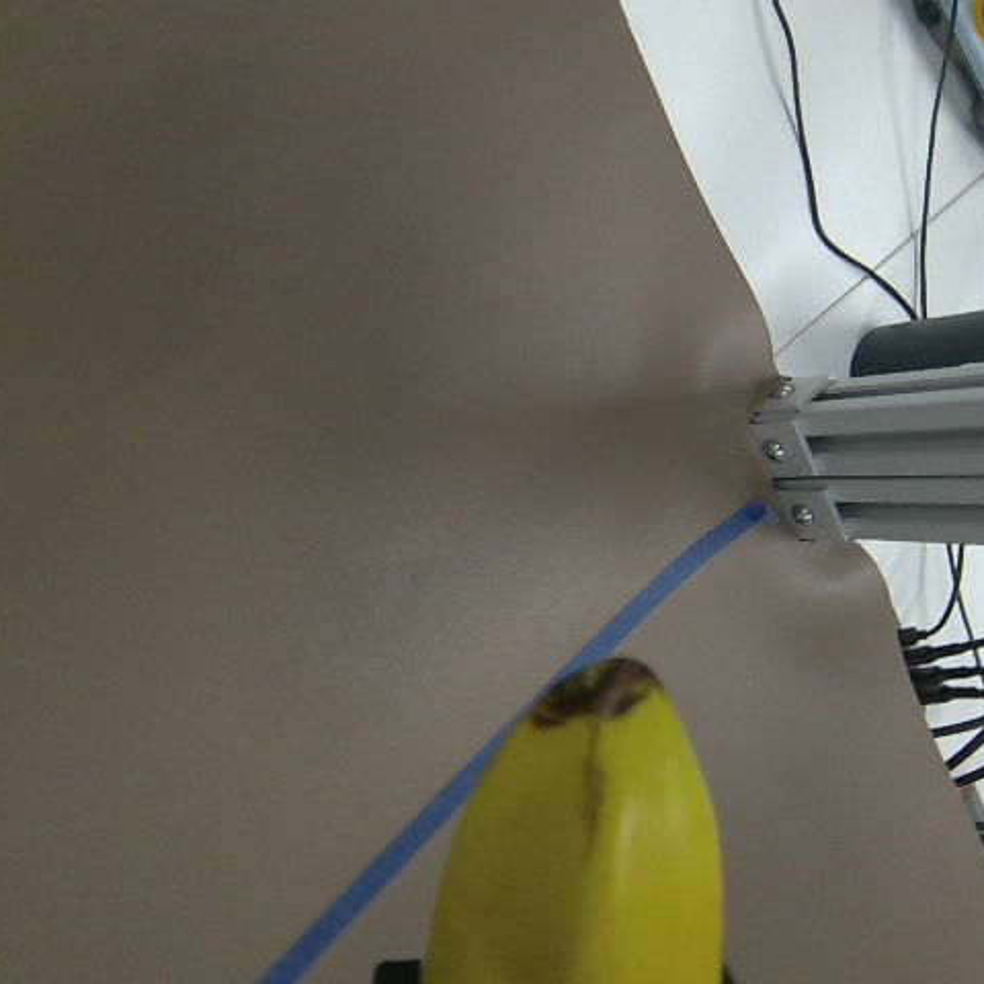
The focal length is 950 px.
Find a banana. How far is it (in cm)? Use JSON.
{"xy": [581, 876], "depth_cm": 12.4}
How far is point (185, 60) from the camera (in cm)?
28.3
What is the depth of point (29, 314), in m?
0.260
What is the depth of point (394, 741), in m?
0.312
